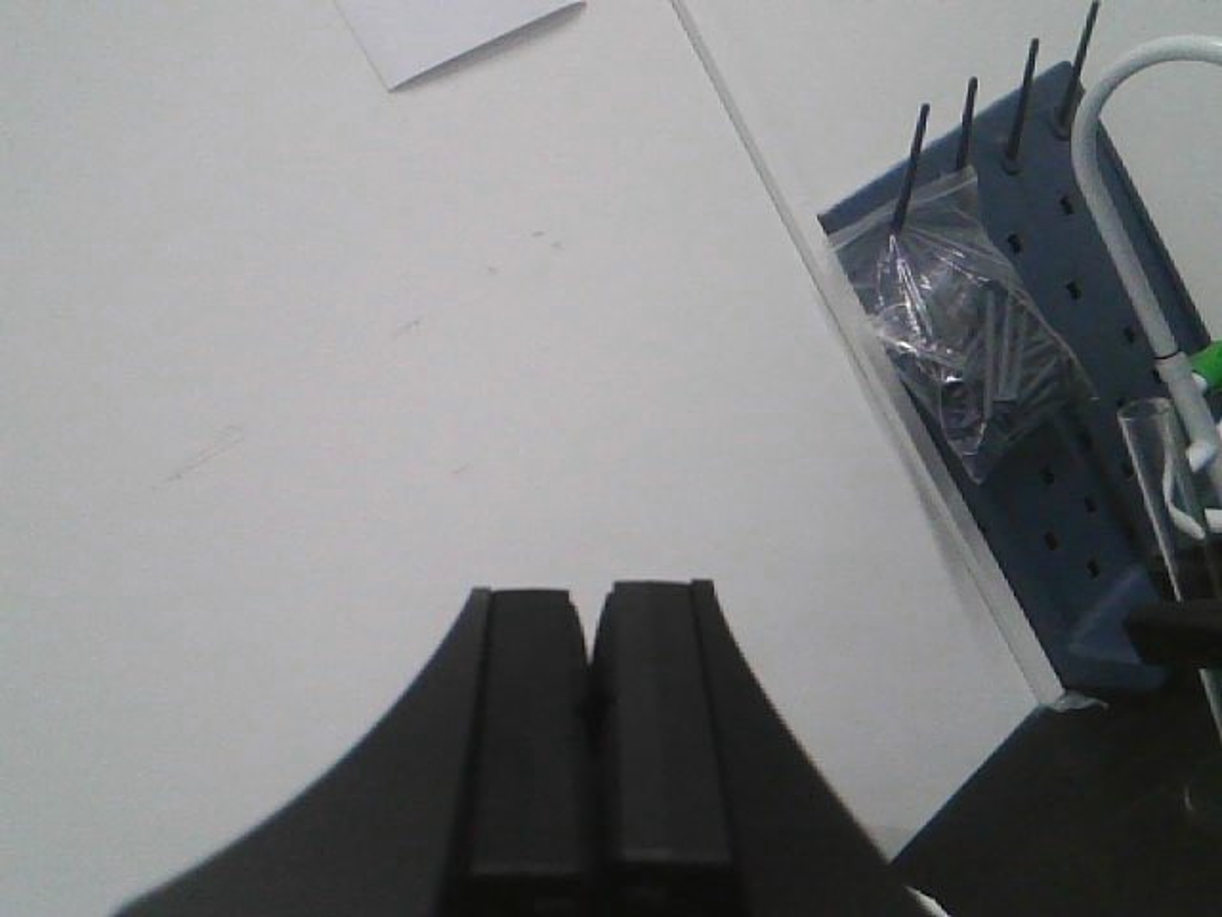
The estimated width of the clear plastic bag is 15.2 cm.
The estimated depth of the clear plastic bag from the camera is 91.0 cm.
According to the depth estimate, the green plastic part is 89.2 cm from the camera.
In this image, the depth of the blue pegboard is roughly 100.0 cm.
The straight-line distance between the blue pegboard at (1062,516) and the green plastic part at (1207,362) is 20.7 cm.
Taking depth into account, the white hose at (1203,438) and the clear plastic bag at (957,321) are 25.1 cm apart.
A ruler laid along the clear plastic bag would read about 23.7 cm.
